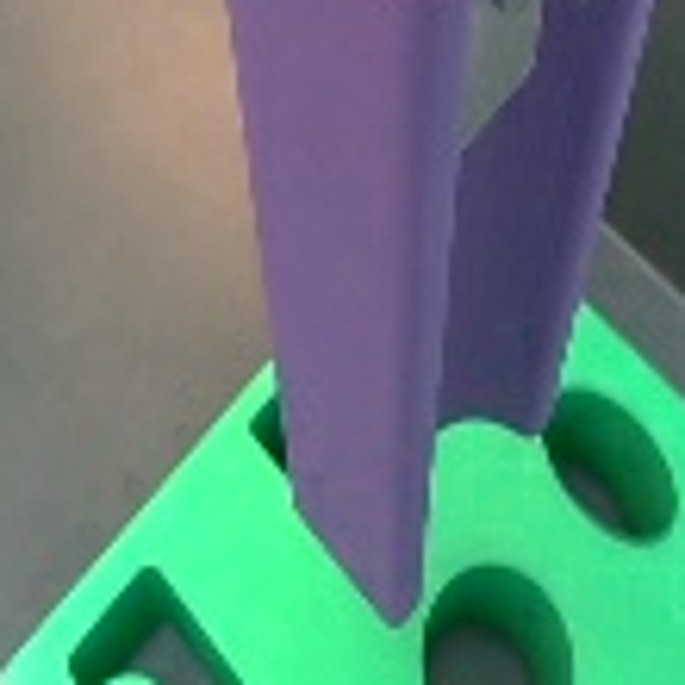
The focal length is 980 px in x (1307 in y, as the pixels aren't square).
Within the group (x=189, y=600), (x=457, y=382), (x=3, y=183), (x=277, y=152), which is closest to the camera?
(x=277, y=152)

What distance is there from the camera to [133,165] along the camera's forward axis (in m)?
0.48

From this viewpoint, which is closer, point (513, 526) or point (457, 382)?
point (457, 382)

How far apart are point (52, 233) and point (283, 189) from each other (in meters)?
0.34

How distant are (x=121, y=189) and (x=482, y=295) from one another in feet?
0.97

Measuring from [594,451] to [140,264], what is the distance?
0.21 m

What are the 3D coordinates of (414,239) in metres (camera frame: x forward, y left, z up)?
(0.131, -0.010, 0.011)

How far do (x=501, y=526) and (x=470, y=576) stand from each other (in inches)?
0.69

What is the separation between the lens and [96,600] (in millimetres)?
344

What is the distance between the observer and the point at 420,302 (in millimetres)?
143

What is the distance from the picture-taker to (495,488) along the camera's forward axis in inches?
14.41

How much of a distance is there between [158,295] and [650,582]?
9.11 inches

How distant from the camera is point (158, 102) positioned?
1.607 feet

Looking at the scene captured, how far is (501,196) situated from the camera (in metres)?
0.19

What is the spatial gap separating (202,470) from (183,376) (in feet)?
0.25

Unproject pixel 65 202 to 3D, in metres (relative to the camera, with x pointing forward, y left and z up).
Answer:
(0.466, 0.133, 0.051)

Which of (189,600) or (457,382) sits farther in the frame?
(189,600)

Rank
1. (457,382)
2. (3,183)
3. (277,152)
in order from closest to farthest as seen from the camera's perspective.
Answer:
1. (277,152)
2. (457,382)
3. (3,183)

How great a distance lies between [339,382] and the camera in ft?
0.57

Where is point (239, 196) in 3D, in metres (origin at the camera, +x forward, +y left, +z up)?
(0.472, 0.050, 0.054)

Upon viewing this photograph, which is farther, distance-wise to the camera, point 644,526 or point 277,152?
point 644,526

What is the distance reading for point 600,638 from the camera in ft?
1.14

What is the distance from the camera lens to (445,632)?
38.4 centimetres
